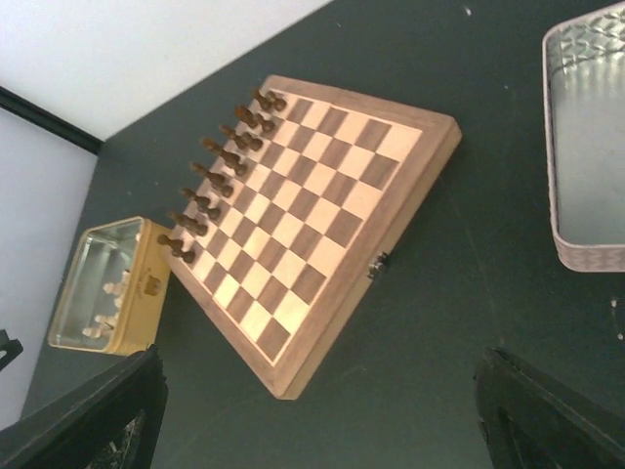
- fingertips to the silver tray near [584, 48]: 20.2 cm right, 7.4 cm up, 25.3 cm forward.
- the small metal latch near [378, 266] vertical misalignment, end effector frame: 9.7 cm down.
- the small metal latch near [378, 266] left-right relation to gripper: Right.
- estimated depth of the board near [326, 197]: 37.8 cm.
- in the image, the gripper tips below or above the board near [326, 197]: Below.
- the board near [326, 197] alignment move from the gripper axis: 1.0 cm right, 6.0 cm down.
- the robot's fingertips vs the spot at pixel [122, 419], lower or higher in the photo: Higher.
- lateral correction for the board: 1.0 cm right.
